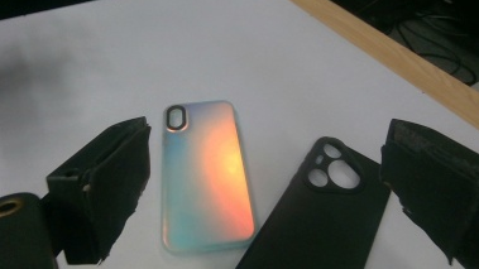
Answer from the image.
Moving the black phone case at (x=320, y=217) over to the iridescent case at (x=206, y=174) requires a horizontal shift in the frame to the left.
the on-screen vertical direction for getting the iridescent case at (x=206, y=174) to the black phone case at (x=320, y=217) is down
